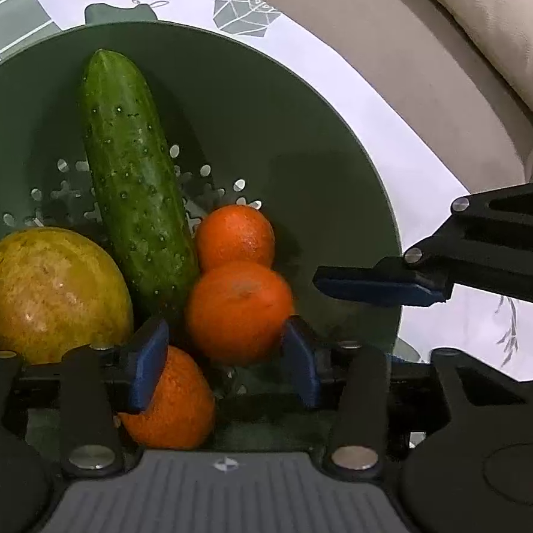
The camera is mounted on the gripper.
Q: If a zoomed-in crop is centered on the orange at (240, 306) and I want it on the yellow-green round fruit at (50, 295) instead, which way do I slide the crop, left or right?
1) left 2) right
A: 1
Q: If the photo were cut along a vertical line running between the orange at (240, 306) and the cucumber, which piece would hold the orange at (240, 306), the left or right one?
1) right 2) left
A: 1
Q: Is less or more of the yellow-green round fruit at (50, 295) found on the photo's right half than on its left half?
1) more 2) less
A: 2
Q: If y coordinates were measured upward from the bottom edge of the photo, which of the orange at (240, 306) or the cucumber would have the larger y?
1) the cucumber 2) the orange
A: 1
